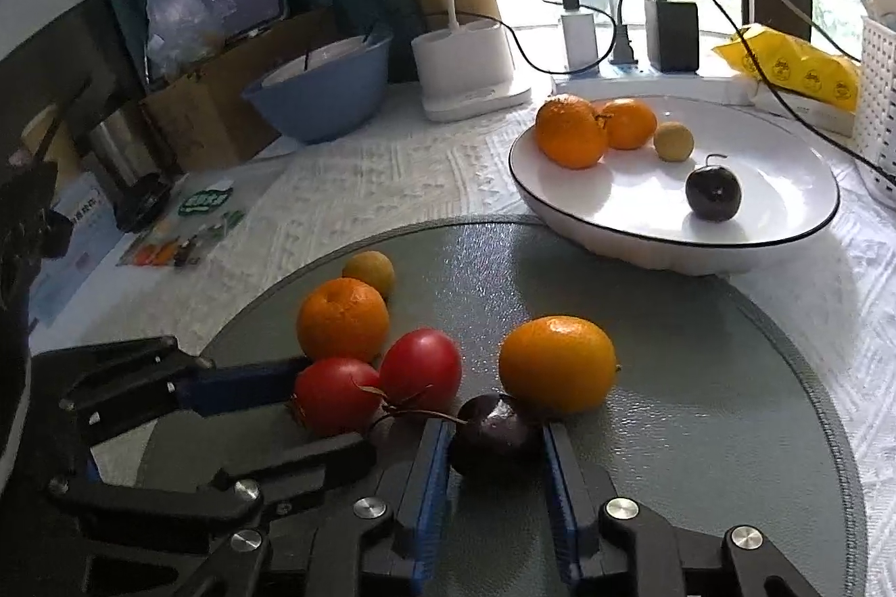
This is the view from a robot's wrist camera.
(1) Could you work out how the red tomato located at (421, 364) must move to reach the white plate located at (627, 209), in terms of the camera's left/right, up/down and forward/back? Measure in cm.
Solution: right by 9.0 cm; up by 7.0 cm; forward by 6.3 cm
(2) right or left: where does the white bowl located at (320, 57) have to go to get to the white plate located at (627, 209)?
Solution: right
(3) Compared to the white bowl located at (320, 57), which way vertically is the red tomato located at (421, 364) in the image, down or up?
Solution: down
(4) Is the red tomato located at (421, 364) over 5.3 cm across? (yes/no)
Solution: no
(5) When the white bowl located at (320, 57) is the comparison point, does the white plate located at (627, 209) sit farther from the camera or closer to it?
Solution: closer
